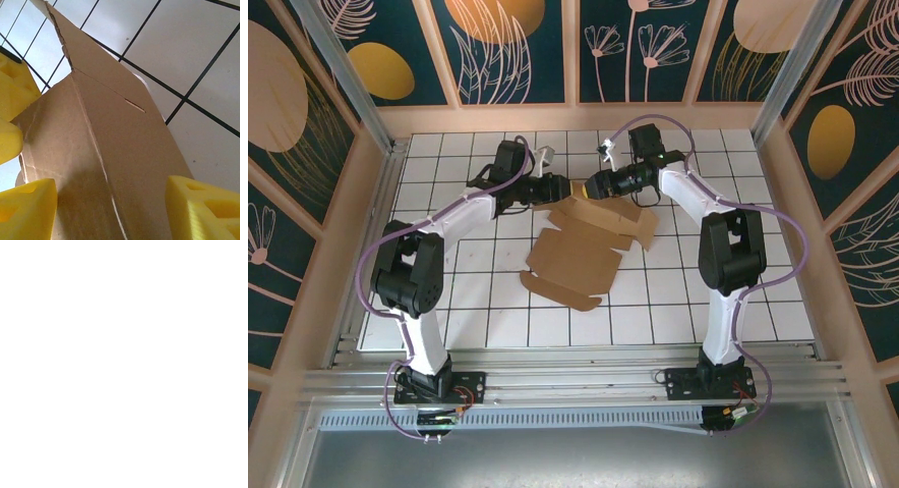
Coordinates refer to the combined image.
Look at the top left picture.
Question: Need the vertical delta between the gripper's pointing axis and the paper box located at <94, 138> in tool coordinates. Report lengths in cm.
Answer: up: 2.0 cm

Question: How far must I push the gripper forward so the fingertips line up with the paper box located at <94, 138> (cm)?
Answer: about 0.7 cm

